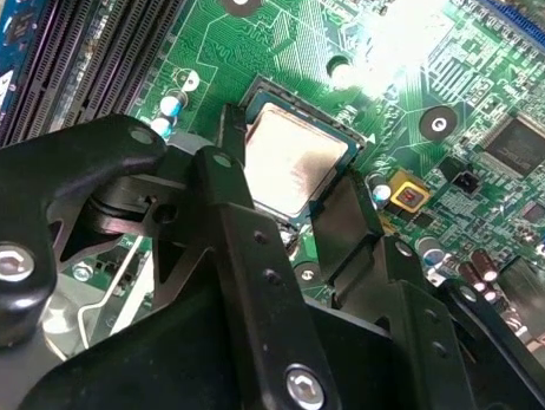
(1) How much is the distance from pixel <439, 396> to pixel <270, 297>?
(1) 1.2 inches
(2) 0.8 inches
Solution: 1
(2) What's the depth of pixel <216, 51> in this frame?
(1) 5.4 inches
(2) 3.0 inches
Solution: 1
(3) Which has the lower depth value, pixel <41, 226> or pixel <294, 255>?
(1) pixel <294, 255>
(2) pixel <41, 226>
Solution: 2
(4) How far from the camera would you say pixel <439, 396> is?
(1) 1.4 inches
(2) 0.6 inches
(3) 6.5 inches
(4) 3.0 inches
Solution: 4
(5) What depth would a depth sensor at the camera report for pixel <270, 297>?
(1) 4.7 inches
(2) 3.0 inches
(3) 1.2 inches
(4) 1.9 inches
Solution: 2
